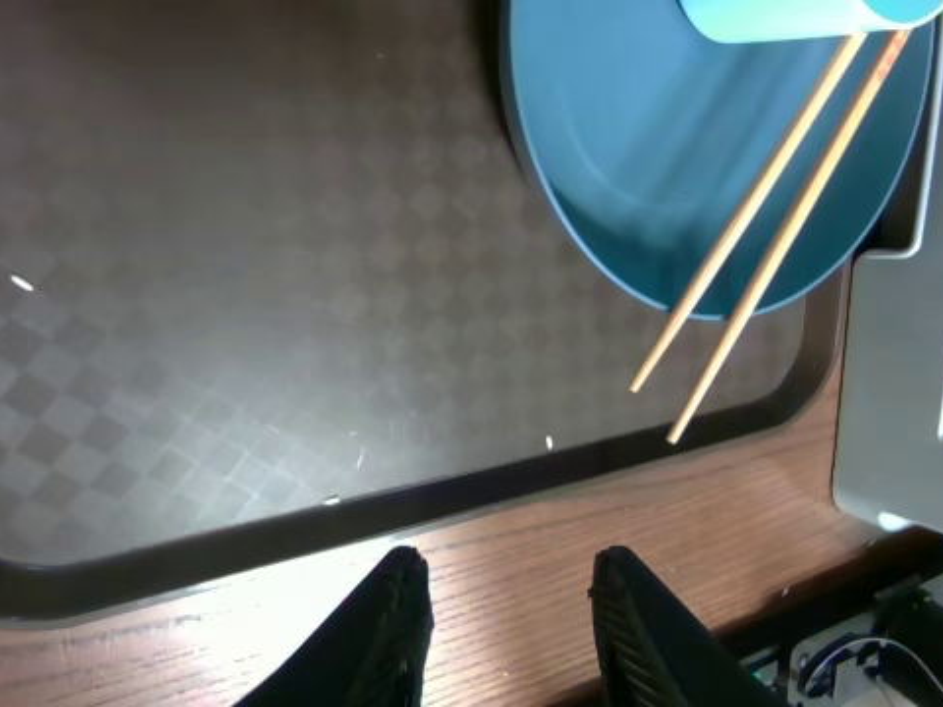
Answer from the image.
(1) alignment move for the round blue plate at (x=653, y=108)?
Solution: Right by 0.06 m, up by 0.05 m.
(2) how far do the fingers have to go forward to get to the round blue plate
Solution: 0.22 m.
